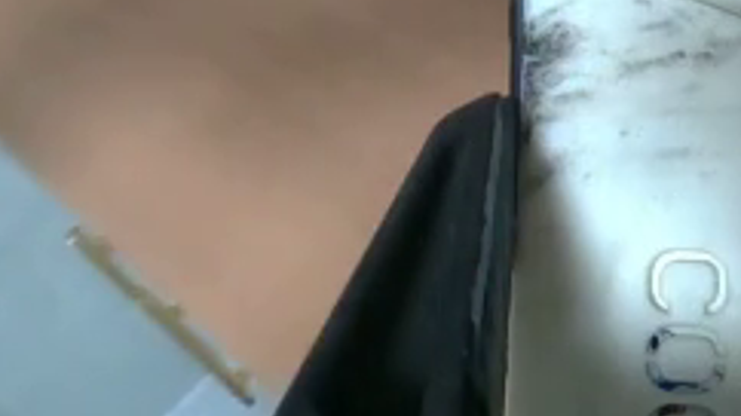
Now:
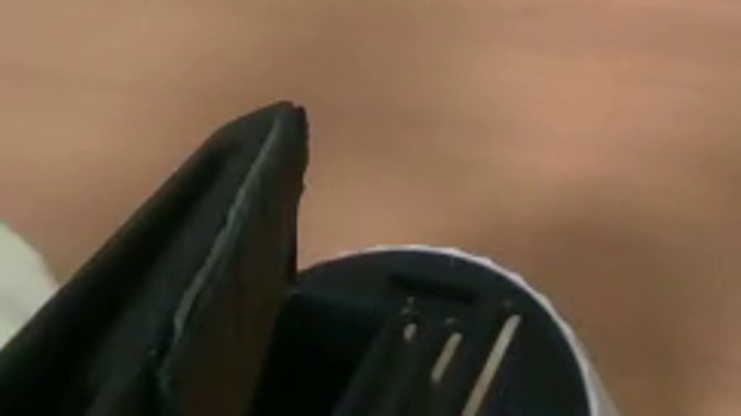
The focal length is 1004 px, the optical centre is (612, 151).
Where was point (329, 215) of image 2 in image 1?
hidden
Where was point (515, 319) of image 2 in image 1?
out of view
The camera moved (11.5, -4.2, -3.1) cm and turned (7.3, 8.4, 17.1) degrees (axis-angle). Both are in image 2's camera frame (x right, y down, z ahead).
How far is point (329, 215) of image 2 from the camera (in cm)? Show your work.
Match in image 1: hidden, so can't triangulate
Depth by eye ≈ 60.8 cm
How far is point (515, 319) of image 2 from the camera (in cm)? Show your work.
Match in image 1: out of view, so can't triangulate
Depth by eye ≈ 29.5 cm
